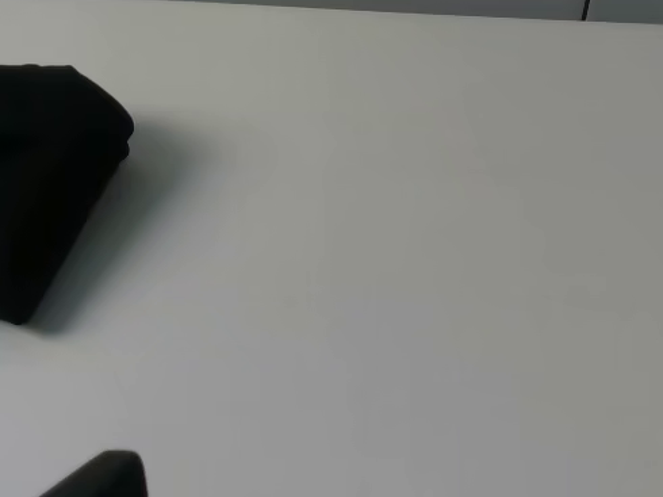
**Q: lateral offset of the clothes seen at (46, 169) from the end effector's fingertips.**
left by 19.8 cm

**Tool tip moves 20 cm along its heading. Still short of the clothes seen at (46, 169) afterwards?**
yes

